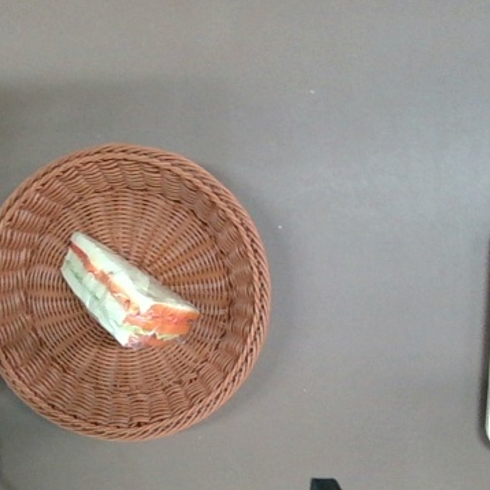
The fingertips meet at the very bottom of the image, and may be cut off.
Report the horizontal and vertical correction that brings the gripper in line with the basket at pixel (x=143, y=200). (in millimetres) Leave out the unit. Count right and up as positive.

-41, 106

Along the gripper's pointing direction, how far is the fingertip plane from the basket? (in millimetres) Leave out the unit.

409

